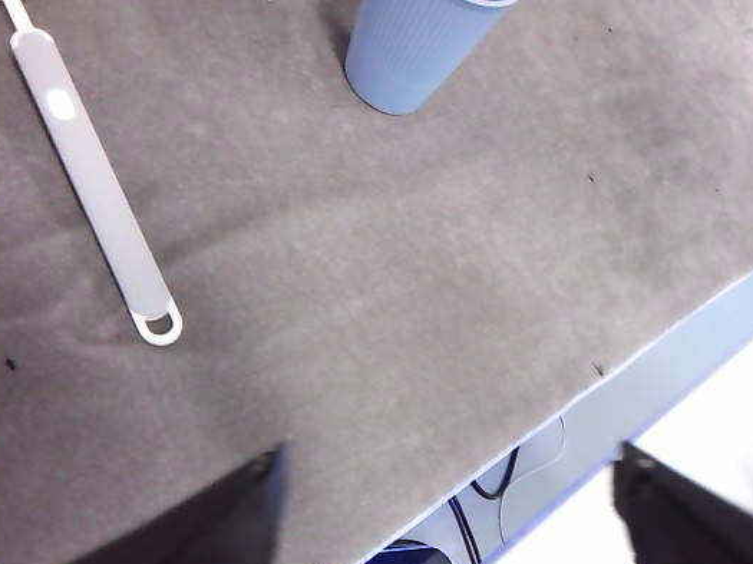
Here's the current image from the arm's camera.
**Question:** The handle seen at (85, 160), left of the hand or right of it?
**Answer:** The handle seen at (85, 160) is positioned to the gripper's left.

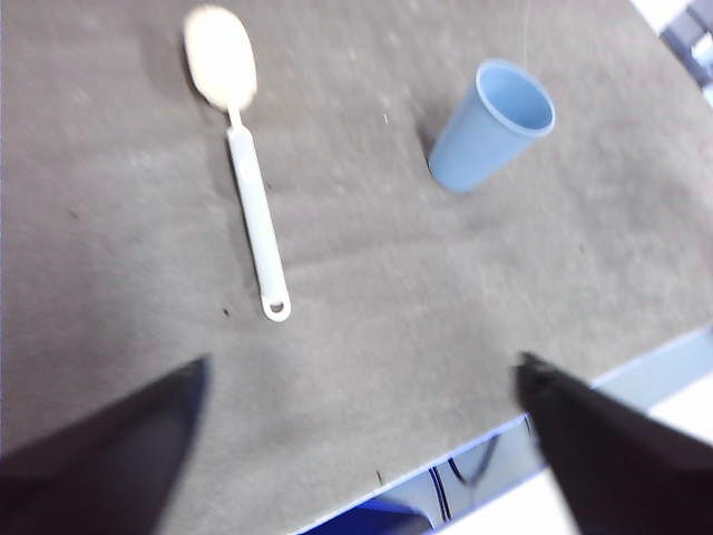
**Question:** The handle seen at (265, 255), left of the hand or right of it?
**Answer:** The handle seen at (265, 255) is positioned to the gripper's left.

